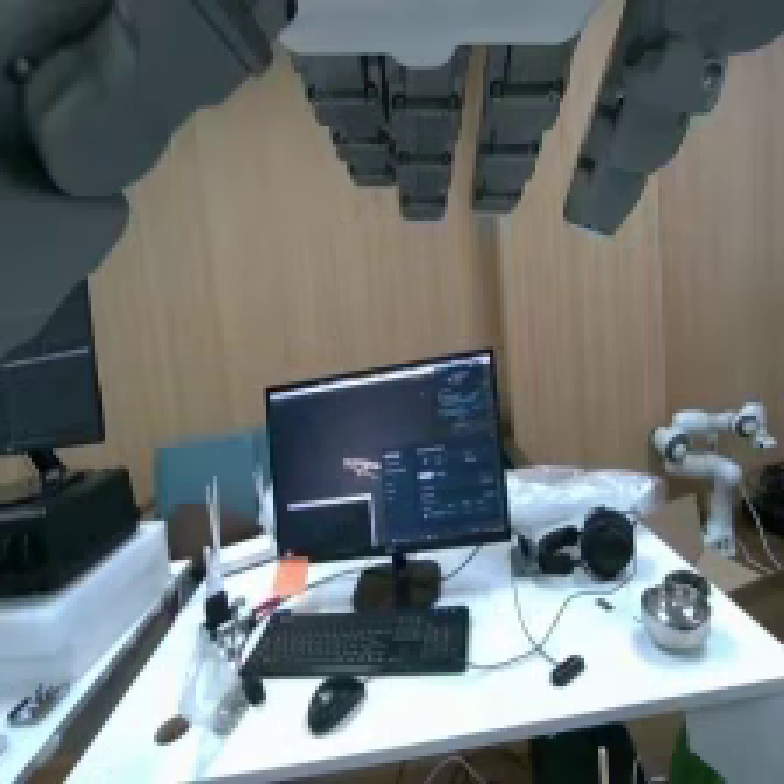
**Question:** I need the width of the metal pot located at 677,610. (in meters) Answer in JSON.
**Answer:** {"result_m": 0.108}

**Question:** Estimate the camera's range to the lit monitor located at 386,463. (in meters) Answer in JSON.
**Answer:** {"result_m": 1.110}

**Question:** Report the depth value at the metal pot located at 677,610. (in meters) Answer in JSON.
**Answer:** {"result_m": 0.845}

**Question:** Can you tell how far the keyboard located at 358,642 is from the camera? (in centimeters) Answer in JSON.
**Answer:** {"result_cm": 96.5}

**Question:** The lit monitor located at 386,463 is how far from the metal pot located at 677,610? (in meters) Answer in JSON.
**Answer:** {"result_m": 0.608}

